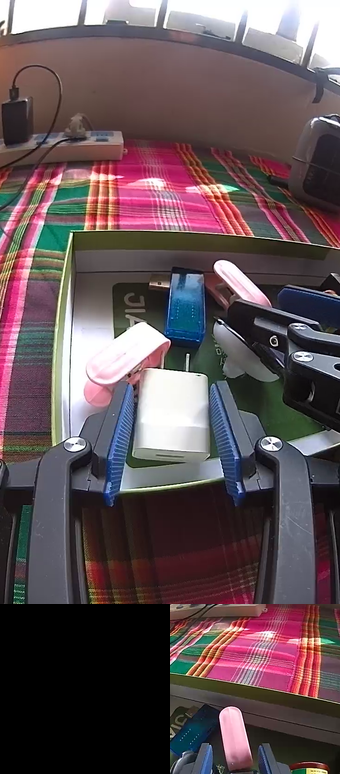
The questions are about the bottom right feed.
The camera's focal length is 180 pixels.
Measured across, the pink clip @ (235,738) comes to 2 cm.
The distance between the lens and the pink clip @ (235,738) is 13 cm.
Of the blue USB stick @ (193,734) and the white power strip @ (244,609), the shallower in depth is the blue USB stick.
